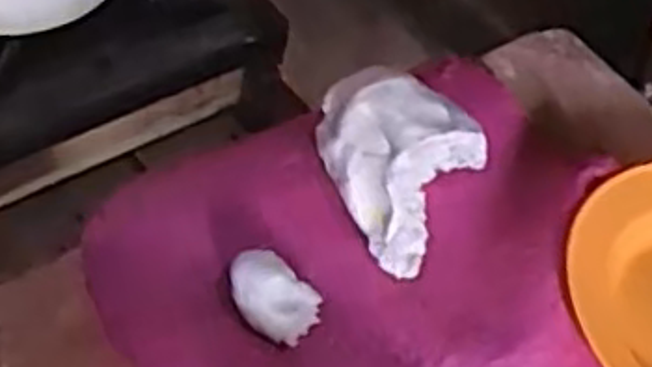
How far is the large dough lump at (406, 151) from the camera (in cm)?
69.7
